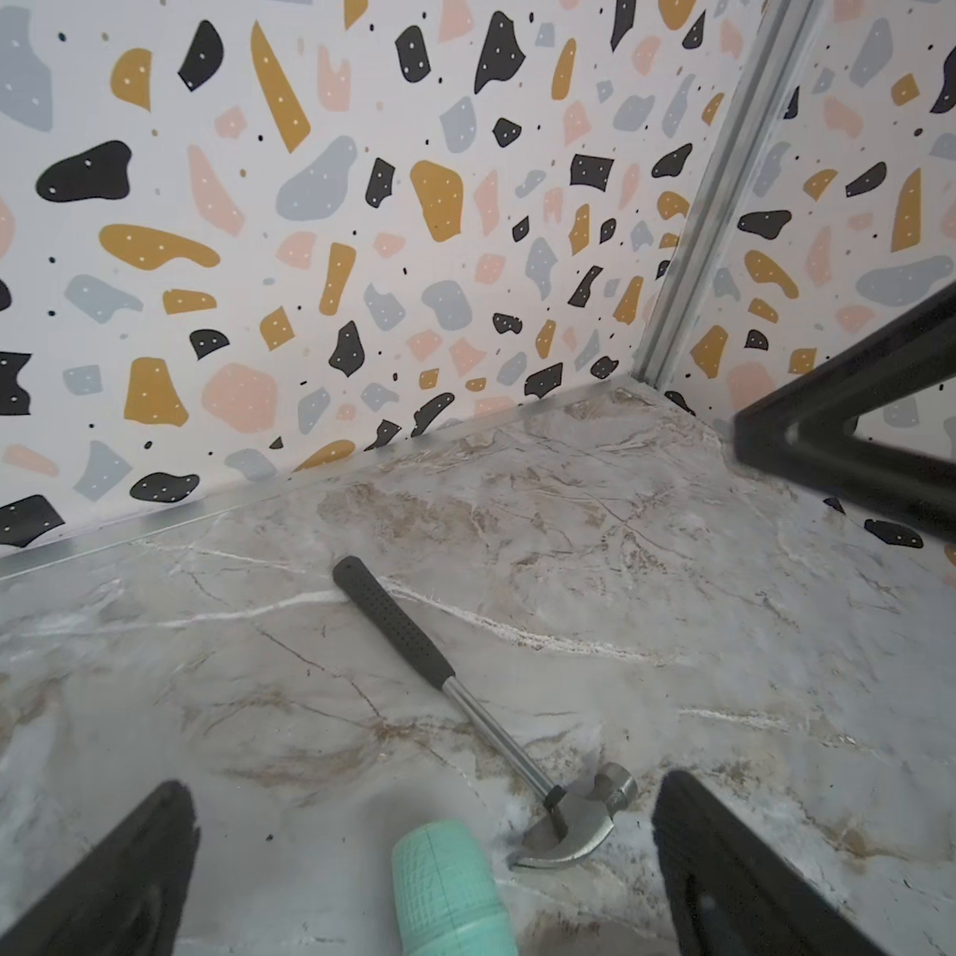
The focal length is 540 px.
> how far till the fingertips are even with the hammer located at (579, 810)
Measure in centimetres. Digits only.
11.8
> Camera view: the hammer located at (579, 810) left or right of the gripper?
right
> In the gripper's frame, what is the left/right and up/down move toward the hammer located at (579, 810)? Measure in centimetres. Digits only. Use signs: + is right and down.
(8.1, 17.4)
